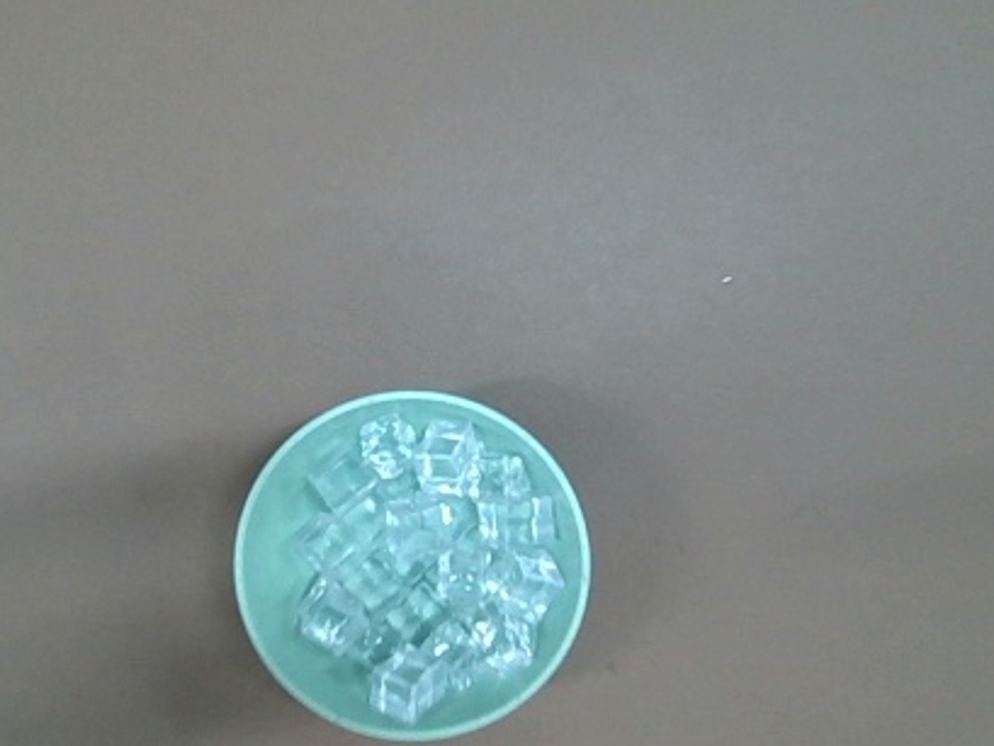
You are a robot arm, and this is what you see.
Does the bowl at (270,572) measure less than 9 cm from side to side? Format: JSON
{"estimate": false}
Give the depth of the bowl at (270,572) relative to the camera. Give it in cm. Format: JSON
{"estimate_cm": 36}
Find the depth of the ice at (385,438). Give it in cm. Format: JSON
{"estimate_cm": 36}
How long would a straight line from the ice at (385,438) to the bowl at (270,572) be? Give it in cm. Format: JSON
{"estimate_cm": 7}
